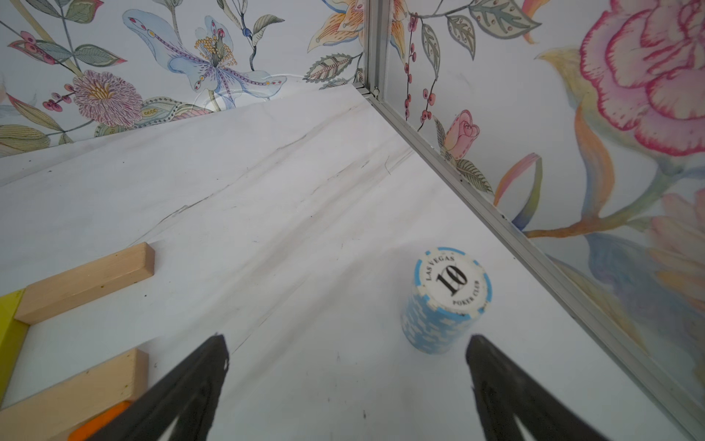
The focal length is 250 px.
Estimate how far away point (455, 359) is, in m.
0.171
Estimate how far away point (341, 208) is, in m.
0.269
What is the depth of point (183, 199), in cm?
28.7
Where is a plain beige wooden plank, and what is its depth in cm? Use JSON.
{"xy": [60, 293], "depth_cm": 20.0}
